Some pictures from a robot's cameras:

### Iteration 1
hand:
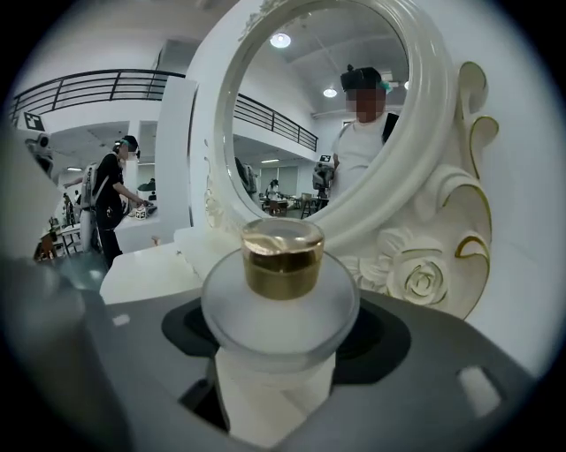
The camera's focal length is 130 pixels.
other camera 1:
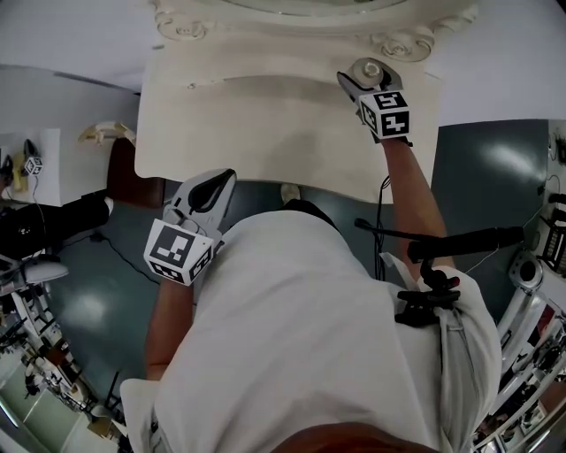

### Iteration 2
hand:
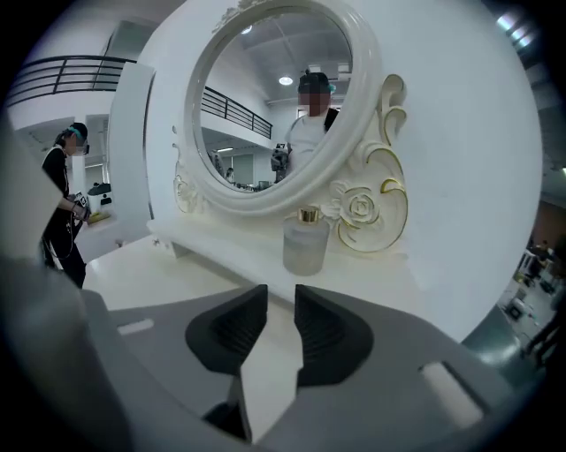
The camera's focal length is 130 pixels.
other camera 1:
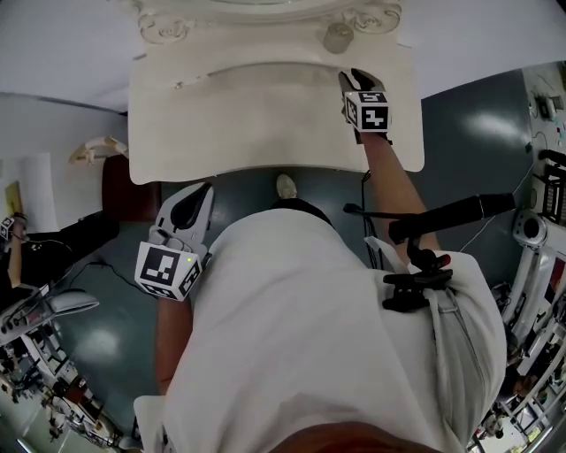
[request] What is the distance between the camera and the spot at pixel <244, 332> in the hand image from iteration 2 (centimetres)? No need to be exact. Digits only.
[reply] 7
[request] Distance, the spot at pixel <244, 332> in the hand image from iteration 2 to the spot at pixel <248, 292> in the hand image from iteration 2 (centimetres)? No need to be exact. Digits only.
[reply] 3
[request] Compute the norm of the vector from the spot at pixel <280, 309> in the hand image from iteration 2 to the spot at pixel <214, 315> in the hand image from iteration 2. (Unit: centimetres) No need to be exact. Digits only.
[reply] 23
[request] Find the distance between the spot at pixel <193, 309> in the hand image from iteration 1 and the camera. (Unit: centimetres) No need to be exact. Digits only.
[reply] 6
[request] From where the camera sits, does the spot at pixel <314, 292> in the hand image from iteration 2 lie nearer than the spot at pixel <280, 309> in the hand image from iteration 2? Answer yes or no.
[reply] yes
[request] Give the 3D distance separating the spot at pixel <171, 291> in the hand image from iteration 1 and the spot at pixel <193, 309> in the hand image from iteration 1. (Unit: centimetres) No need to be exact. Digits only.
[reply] 44
